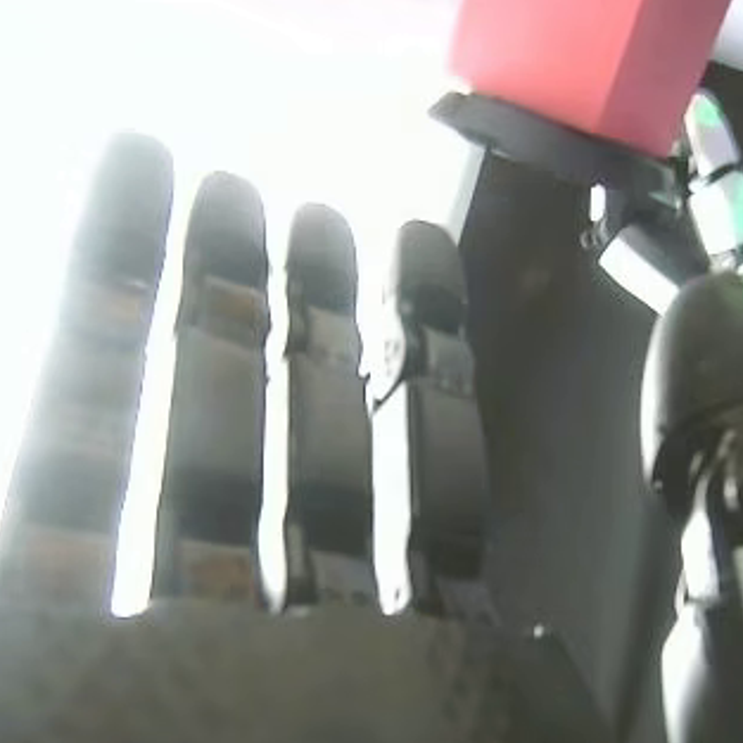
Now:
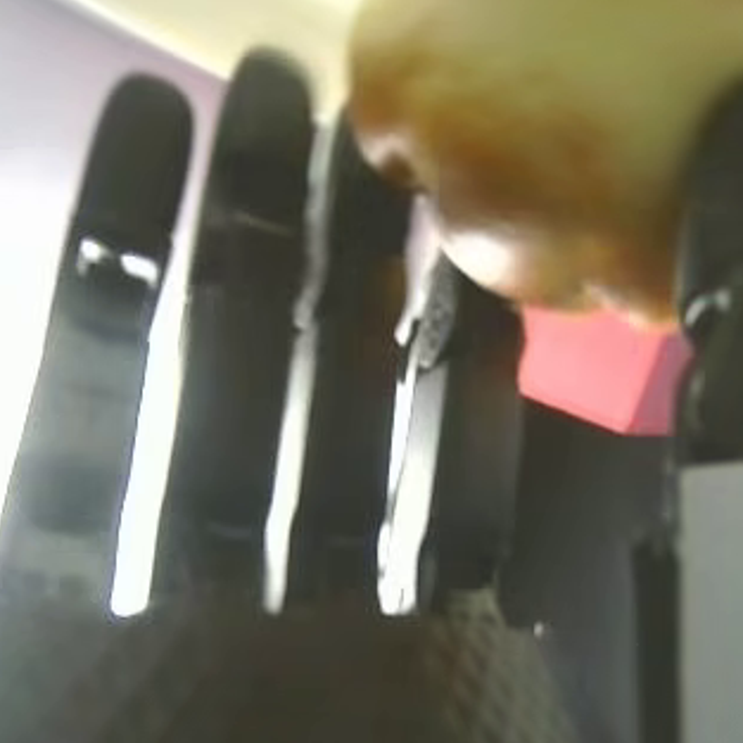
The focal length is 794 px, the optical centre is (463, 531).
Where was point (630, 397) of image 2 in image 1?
[601, 89]
